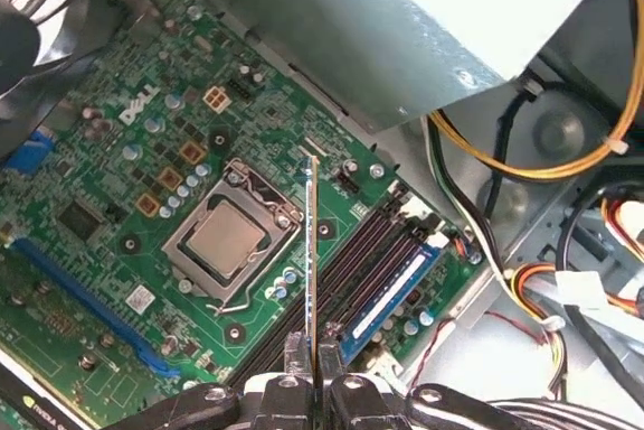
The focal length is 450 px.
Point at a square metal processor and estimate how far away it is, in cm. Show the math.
Pixel: (225, 252)
Endpoints: (206, 262), (245, 215)
Size in pixels = √((245 − 206)² + (262 − 215)²) = 61 px
True size ≈ 3.2 cm
Depth = focal length × true size / size in pixels = 450 × 3.2 / 61 = 23.6 cm
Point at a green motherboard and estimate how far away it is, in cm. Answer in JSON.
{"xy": [186, 109], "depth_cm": 24.3}
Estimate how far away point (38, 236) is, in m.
0.242
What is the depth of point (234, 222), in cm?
23.8
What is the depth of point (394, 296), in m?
0.219
